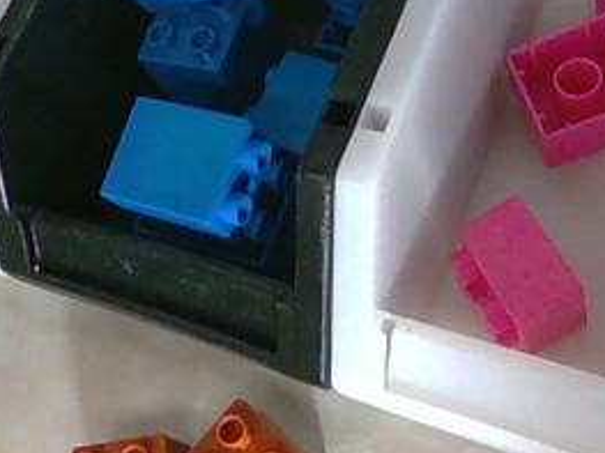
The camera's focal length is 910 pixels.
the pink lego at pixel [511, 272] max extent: 3.9 centimeters
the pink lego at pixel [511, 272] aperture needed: 2.4 centimeters
